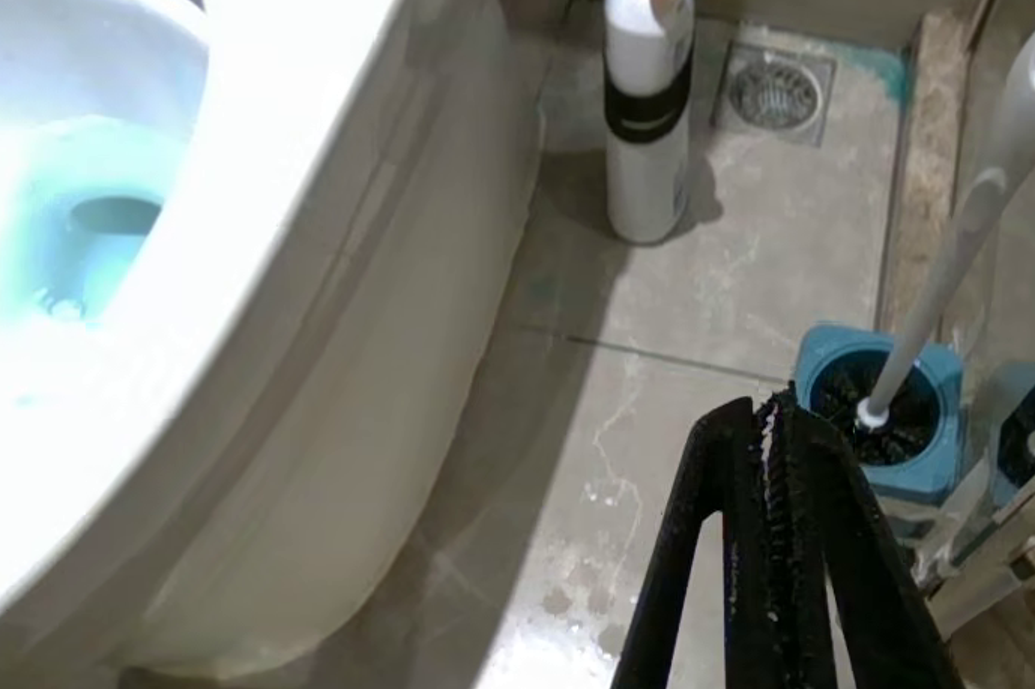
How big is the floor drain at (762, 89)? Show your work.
True size: about 9.7 cm
Edge pixels: (722, 81), (827, 102)
Size in pixels = sqrt((827 - 722)^2 + (102 - 81)^2) = 107 px
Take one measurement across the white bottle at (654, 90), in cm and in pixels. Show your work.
True size: about 5.7 cm
Edge pixels: (604, 90), (688, 90)
Size in pixels = 688 - 604 = 84 px
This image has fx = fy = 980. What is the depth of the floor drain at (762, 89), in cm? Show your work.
Distance from the camera = focal length * true size / size in pixels = 980 * 9.7 / 107 = 88.8 cm
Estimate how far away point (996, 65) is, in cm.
79.8
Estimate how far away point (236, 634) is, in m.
0.607
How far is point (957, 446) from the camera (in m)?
0.561
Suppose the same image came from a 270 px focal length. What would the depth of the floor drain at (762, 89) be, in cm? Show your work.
Distance from the camera = focal length * true size / size in pixels = 270 * 9.7 / 107 = 24.5 cm
